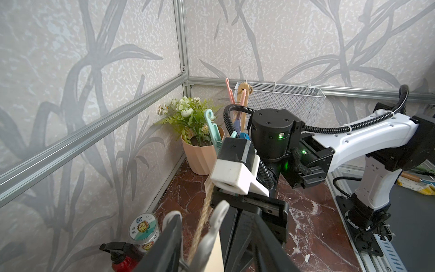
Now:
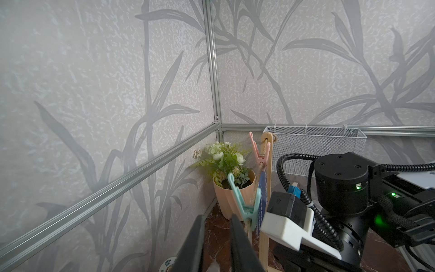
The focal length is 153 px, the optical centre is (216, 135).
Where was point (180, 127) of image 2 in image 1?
[140, 76]
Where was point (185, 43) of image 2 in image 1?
out of view
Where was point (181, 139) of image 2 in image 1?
[142, 92]
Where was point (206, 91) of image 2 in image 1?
[171, 32]
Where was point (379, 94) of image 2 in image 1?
[341, 55]
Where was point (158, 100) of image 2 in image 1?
[105, 34]
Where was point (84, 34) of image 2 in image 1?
out of view
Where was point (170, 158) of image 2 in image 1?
[131, 115]
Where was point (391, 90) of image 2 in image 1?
[351, 52]
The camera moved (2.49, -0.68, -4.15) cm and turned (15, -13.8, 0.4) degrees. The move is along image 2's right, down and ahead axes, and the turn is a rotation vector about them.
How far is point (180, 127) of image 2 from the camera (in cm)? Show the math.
Same point in image 1: (140, 76)
Lens distortion: small
With the camera's turn undone = (140, 76) rotated by (-15, 13.8, -0.4) degrees = (185, 122)
Parallax in x = 185 - 180 = 5 px, too small to triangulate
Depth ≈ 61.9 cm
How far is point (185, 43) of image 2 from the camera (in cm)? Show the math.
Same point in image 1: out of view, so can't triangulate
Depth ≈ 61.6 cm
